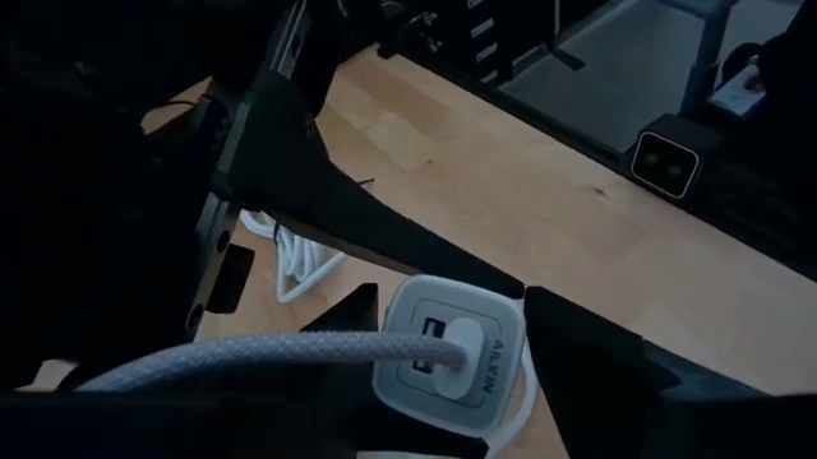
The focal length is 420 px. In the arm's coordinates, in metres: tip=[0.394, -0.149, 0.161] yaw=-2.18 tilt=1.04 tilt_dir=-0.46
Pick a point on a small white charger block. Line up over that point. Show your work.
Small white charger block: at (462, 300)
Spot straight below the gripper: (497, 437)
Error right in the picture ≈ 0.006 m (as if seen from straight overhead; perspective puts the point's pixel left of the landing spot)
Error up in the picture ≈ -0.010 m (as if seen from straight overhead; perspective puts the point's pixel above the landing spot)
Picture right, in the arm's axes = (cos(yaw), sin(yaw)) = (cos(-2.18), sin(-2.18)) = (-0.572, -0.820)
Picture up, in the arm's axes = (-sin(yaw), cos(yaw)) = (0.820, -0.572)
Move = error right × picture right + error up × picture up = 0.006 × (-0.572, -0.820) + (-0.010) × (0.820, -0.572) = (-0.012, 0.001) m
Target = tip + move = (0.394, -0.149) + (-0.012, 0.001) = (0.382, -0.148) m
Length of the move = √((-0.012)² + 0.001²) = 0.012 m
Lined up before the move (within 0.02 m)? 0.012 < 0.02, so yes
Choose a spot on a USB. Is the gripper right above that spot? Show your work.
USB: at (268, 355)
Spot straight below the gripper: (497, 437)
Error right in the picture ≈ -0.021 m
Error up in the picture ≈ -0.029 m (as if seen from straight overhead; perspective puts the point's pixel above the landing spot)
Picture right, in the arm's axes = (cos(yaw), sin(yaw)) = (cos(-2.18), sin(-2.18)) = (-0.572, -0.820)
Picture up, in the arm's axes = (-sin(yaw), cos(yaw)) = (0.820, -0.572)
Move = error right × picture right + error up × picture up = -0.021 × (-0.572, -0.820) + (-0.029) × (0.820, -0.572) = (-0.012, 0.034) m
Target = tip + move = (0.394, -0.149) + (-0.012, 0.034) = (0.382, -0.115) m
Length of the move = √((-0.012)² + 0.034²) = 0.036 m
Lined up (within 0.02 m)? 0.036 ≥ 0.02, so no
